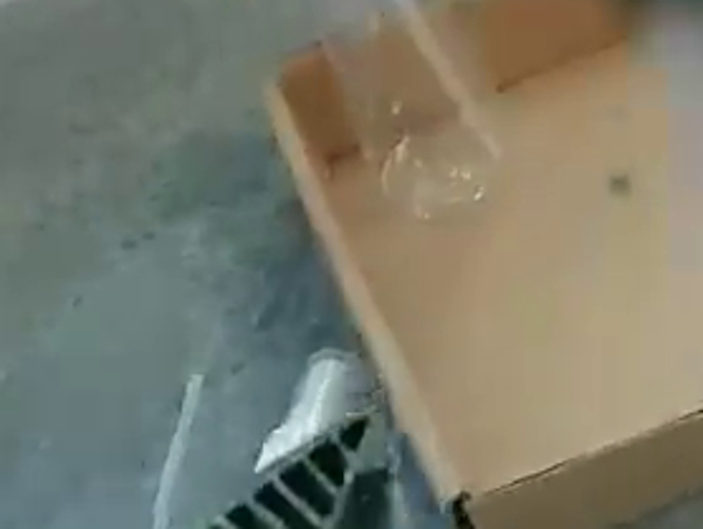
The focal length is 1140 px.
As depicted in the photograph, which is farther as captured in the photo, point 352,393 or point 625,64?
point 625,64

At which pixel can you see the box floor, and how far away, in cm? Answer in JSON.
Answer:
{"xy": [555, 272], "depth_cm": 30.5}

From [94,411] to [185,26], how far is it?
16.0cm

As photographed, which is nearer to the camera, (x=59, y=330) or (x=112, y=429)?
(x=112, y=429)

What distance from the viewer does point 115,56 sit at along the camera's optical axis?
415 millimetres

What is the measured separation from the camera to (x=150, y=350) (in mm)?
326

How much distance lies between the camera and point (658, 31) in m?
0.350

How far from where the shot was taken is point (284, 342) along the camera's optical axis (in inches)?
12.40

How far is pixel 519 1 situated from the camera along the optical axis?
13.04 inches

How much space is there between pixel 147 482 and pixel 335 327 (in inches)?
2.50

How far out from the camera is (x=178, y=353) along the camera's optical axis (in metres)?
0.323

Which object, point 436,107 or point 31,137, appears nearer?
point 436,107

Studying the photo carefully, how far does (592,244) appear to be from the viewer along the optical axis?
1.008 ft

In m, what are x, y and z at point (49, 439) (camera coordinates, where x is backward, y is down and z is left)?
(-0.315, 0.047, 0.081)

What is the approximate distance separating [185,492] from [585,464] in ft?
0.369

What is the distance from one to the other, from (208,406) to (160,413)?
0.013 meters

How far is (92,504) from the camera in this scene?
0.298 metres

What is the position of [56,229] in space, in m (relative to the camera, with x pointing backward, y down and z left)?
(-0.366, -0.011, 0.092)
